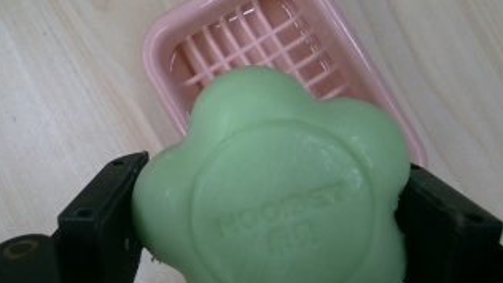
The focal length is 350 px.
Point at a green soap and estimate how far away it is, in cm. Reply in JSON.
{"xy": [265, 201], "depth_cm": 6.7}
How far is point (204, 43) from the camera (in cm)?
15.7
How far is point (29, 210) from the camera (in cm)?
17.2
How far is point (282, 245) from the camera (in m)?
0.067
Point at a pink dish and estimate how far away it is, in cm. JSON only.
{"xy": [265, 19], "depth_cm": 15.3}
